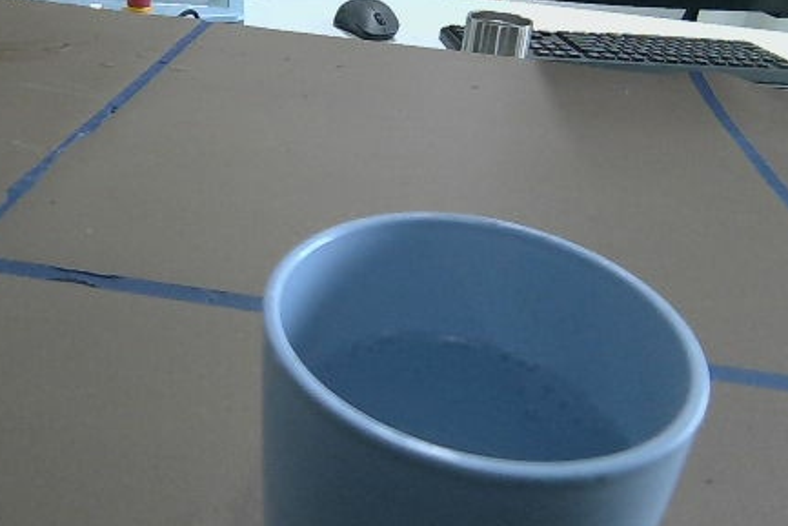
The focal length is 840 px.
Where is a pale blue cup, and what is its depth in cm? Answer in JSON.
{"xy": [486, 406], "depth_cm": 18.9}
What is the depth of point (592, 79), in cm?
65.3
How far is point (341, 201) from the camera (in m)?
0.43
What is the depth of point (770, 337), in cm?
34.6
